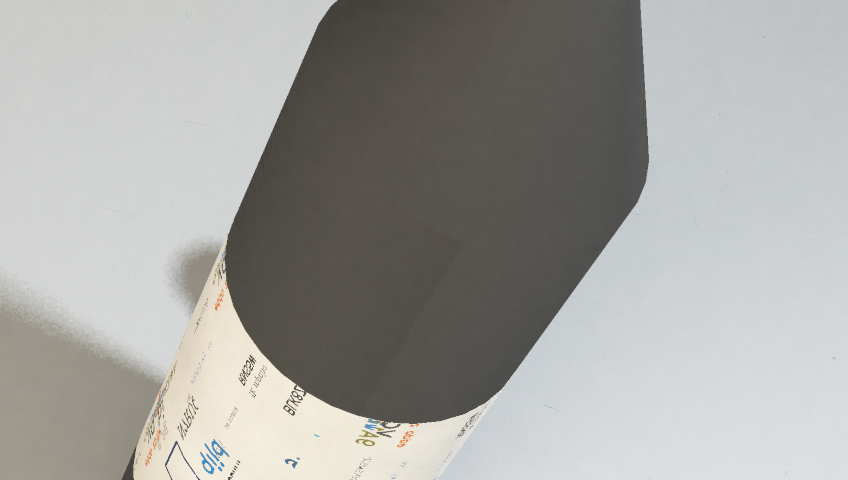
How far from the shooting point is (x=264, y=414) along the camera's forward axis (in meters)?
0.447

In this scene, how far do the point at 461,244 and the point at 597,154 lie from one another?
0.037 meters

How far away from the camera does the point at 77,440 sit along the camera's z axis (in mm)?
577

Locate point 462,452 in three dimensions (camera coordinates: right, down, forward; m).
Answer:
(0.014, 0.080, 0.630)

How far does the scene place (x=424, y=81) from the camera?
0.368 metres

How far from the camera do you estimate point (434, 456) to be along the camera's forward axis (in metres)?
0.462

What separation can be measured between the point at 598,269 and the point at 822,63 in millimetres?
216

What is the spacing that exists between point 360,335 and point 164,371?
8.41 inches

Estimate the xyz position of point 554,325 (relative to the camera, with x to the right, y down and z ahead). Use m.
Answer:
(0.053, 0.035, 0.684)

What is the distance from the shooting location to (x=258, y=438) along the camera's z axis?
455 millimetres

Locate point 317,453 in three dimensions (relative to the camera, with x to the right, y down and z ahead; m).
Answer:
(-0.029, 0.057, 0.449)

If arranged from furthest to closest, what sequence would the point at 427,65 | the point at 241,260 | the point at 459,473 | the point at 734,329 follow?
1. the point at 734,329
2. the point at 459,473
3. the point at 241,260
4. the point at 427,65

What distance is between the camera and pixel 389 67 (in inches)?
14.68

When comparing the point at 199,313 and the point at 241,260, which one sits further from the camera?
the point at 199,313

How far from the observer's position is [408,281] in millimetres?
390

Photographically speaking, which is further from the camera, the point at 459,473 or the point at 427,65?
the point at 459,473

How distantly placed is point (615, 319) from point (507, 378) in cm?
25.7

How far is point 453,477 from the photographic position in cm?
62.2

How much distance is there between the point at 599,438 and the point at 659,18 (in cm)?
25.7

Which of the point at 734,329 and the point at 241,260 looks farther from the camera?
the point at 734,329

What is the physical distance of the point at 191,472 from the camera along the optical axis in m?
0.486

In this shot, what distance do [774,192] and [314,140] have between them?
1.429 feet

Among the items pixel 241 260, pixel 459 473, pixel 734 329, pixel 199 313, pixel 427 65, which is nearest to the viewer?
pixel 427 65
